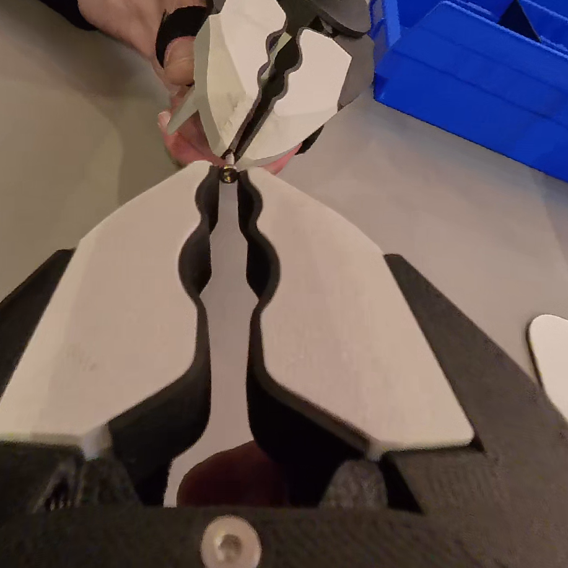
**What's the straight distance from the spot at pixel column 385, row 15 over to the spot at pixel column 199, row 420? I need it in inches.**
Looks like 17.4 inches.

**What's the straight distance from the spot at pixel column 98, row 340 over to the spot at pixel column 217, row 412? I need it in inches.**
Looks like 6.2 inches.

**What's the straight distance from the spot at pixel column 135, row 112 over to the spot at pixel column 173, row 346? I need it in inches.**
Looks like 10.6 inches.

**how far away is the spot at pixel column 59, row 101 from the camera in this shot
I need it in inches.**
Somewhere near 11.0 inches.

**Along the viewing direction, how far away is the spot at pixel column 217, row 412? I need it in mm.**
Its depth is about 229 millimeters.

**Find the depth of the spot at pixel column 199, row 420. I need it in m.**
The depth is 0.081 meters.

